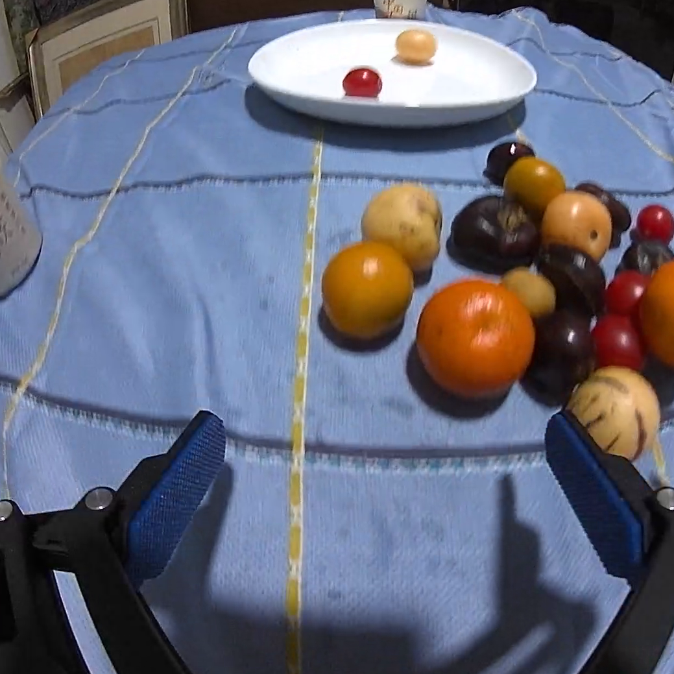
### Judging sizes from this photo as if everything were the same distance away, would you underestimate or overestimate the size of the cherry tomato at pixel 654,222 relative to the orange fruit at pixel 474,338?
underestimate

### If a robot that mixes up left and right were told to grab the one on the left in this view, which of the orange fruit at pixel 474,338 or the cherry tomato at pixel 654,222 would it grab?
the cherry tomato

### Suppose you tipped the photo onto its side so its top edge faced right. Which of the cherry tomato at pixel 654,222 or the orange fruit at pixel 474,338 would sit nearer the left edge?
the orange fruit

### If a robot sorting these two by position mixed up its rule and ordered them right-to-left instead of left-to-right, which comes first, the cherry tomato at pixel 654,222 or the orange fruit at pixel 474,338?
the cherry tomato

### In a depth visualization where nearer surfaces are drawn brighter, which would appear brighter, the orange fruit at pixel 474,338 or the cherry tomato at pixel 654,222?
the orange fruit

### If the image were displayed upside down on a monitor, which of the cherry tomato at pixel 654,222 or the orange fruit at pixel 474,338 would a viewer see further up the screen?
the orange fruit

